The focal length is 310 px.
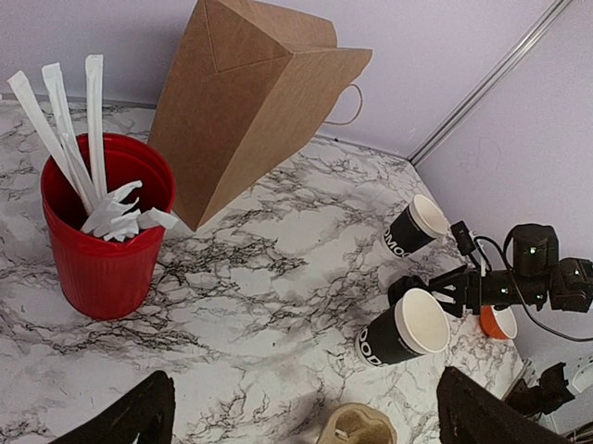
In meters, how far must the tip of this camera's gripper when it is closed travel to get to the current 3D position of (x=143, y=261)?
0.178

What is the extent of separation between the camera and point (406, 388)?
410 mm

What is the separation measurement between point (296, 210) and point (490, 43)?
2.337 ft

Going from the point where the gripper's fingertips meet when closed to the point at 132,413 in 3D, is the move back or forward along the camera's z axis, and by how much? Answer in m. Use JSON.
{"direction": "back", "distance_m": 0.026}

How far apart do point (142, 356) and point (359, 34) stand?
0.650 m

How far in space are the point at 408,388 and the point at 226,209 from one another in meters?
0.381

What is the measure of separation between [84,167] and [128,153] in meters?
0.044

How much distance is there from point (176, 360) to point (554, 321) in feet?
2.897

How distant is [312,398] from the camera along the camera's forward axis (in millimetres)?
336

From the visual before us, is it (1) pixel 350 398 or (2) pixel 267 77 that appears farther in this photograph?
(1) pixel 350 398

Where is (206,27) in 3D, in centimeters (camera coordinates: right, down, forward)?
(-8.8, -18.5, 23.8)

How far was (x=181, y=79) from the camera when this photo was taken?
0.920 ft

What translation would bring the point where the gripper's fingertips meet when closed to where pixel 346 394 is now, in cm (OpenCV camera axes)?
(5.5, 15.9, 26.6)

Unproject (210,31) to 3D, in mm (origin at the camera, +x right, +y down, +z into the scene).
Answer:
(-83, -179, 239)

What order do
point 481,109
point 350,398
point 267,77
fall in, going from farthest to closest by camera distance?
point 481,109
point 350,398
point 267,77

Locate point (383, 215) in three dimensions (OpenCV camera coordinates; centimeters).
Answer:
(17.4, -2.6, 65.5)

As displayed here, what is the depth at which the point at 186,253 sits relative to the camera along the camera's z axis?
36.7 cm

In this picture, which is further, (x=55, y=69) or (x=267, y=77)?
(x=267, y=77)

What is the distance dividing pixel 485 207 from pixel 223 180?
0.782 m

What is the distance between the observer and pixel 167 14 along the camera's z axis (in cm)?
38.2

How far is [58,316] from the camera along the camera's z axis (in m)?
0.241

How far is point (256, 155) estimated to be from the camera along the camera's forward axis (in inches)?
14.96

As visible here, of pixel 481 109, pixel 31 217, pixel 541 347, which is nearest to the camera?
pixel 31 217

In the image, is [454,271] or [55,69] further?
[454,271]

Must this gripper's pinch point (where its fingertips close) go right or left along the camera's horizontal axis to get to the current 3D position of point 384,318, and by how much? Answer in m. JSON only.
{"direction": "right", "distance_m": 0.102}

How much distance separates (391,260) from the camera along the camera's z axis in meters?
0.577

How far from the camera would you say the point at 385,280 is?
20.99 inches
